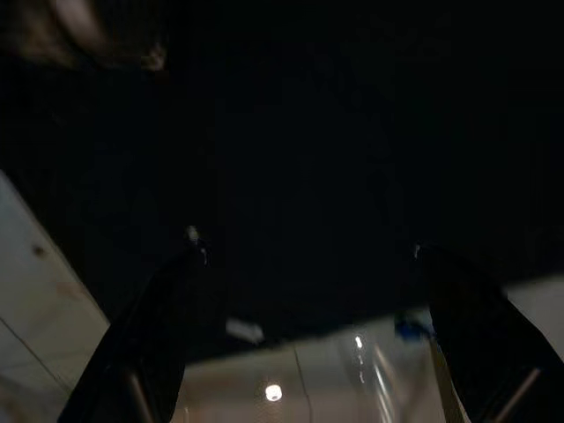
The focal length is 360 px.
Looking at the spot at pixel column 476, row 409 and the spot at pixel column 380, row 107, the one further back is the spot at pixel column 380, row 107.
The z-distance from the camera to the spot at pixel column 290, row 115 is 39.5 centimeters.
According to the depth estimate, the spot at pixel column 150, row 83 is 37.4 centimeters from the camera.
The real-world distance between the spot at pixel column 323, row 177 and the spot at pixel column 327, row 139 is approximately 5.0 centimeters.
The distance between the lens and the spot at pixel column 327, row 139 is 41.2 centimeters.
